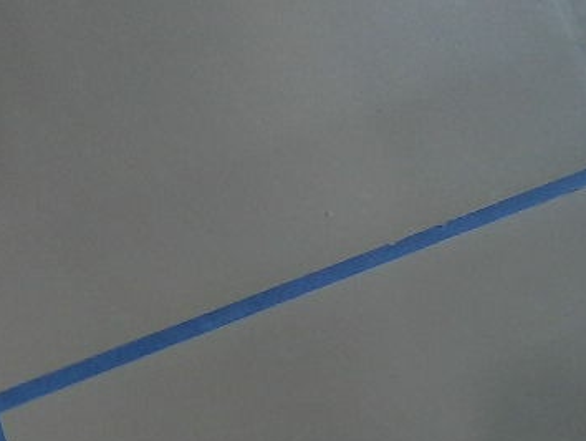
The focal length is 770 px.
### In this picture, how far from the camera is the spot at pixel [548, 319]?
43.9 cm

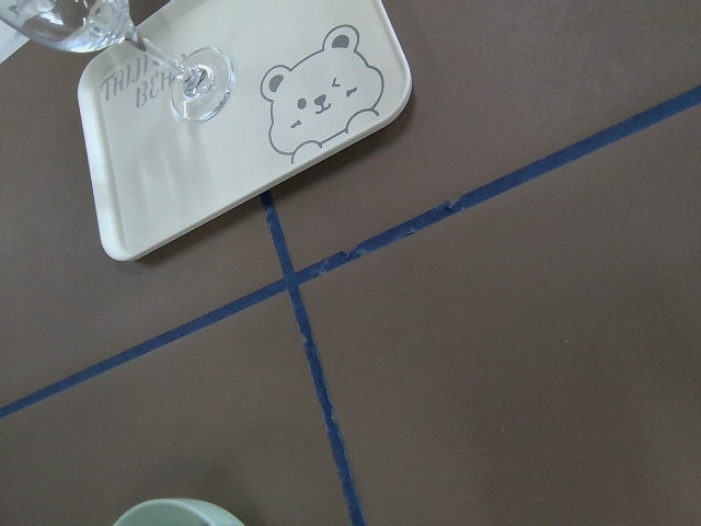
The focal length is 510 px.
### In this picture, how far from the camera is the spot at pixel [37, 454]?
46.6 cm

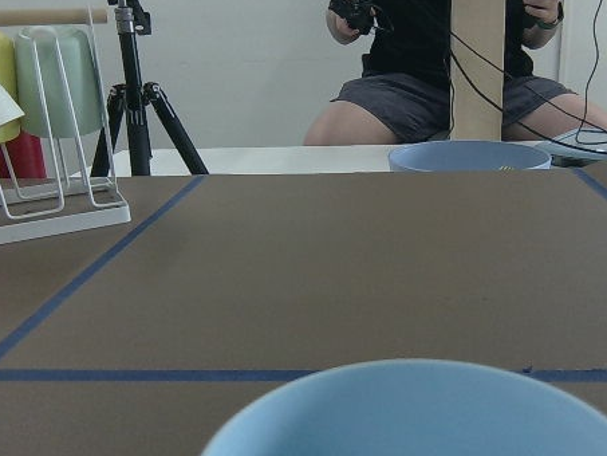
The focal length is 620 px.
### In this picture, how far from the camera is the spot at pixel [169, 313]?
36.9 cm

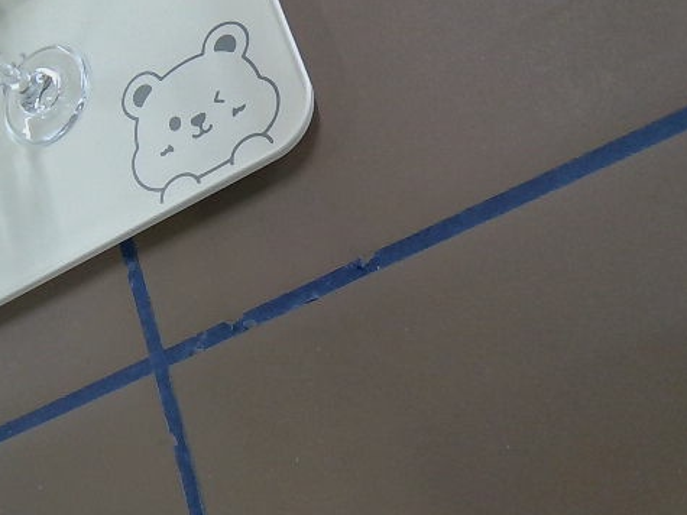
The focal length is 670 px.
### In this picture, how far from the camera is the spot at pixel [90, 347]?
39.3 cm

